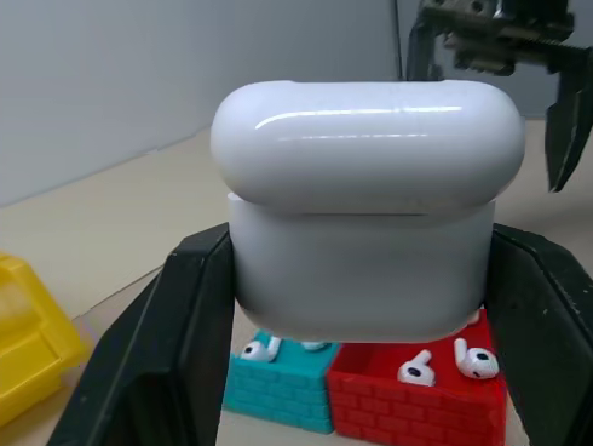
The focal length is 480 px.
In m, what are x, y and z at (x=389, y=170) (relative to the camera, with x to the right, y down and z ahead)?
(0.014, -0.008, 0.072)

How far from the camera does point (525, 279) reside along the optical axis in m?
0.076

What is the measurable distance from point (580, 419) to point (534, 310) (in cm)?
1.7

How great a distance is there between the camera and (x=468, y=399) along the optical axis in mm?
178

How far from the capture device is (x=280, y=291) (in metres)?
0.089

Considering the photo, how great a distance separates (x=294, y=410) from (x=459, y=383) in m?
0.078

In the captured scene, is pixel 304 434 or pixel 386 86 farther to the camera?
pixel 304 434

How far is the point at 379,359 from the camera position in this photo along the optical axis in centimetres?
24.8

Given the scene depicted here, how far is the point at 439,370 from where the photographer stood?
0.233m

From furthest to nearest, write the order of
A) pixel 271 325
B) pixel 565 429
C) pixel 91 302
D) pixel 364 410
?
pixel 91 302, pixel 364 410, pixel 271 325, pixel 565 429

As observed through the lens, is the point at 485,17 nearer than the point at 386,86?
No

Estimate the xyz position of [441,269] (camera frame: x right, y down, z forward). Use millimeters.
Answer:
(25, 8, 84)

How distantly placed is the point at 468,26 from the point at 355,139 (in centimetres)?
19.9

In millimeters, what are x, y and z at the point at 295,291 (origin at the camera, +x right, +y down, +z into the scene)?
(0, 12, 88)

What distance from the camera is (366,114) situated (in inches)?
2.85

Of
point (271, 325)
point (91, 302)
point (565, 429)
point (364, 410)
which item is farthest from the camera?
point (91, 302)

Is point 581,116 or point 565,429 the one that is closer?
point 565,429

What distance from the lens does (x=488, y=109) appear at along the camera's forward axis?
0.072 m

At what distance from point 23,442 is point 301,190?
0.234m

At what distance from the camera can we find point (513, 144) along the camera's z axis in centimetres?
7.2

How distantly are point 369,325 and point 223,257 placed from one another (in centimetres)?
3.0

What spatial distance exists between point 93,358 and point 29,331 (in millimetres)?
234

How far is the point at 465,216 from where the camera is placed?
80mm
